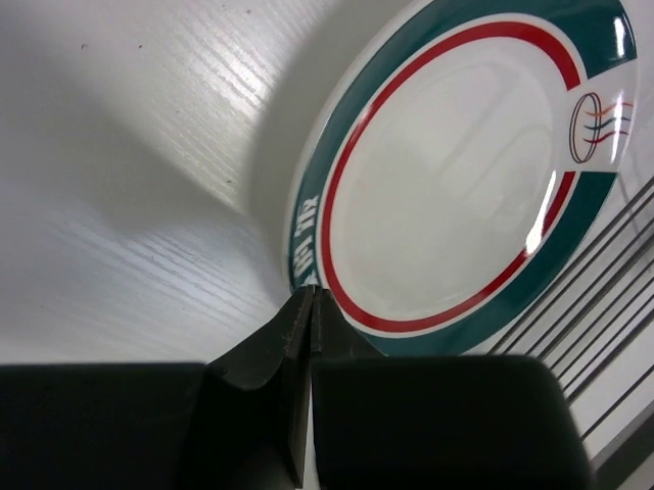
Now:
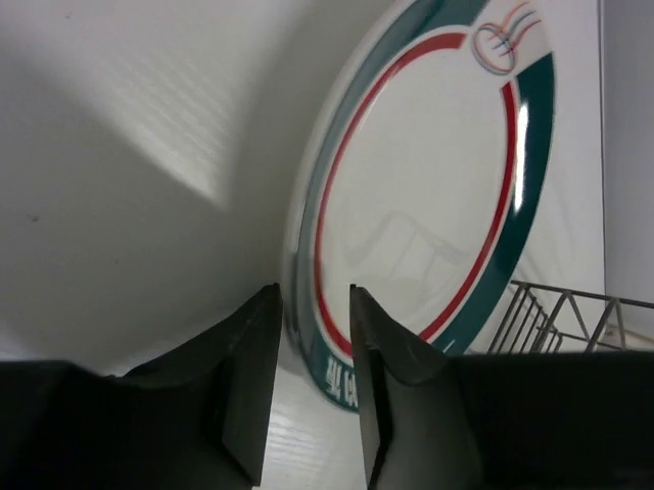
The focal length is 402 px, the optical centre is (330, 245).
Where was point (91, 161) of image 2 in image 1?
out of view
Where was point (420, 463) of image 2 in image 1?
on the gripper
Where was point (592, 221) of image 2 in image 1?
out of view
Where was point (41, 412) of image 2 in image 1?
on the gripper
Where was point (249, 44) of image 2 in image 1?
out of view
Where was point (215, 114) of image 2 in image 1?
out of view
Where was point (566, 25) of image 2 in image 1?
out of view
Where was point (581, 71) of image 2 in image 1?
out of view
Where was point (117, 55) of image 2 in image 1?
out of view
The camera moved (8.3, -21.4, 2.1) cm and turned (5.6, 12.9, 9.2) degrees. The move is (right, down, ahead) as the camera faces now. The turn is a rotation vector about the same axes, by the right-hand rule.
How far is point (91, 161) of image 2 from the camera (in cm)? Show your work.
In image 1: out of view, so can't triangulate
Depth ≈ 9.8 cm
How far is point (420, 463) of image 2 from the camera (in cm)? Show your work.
In image 1: it moves with the camera, so can't triangulate
Depth ≈ 5.2 cm
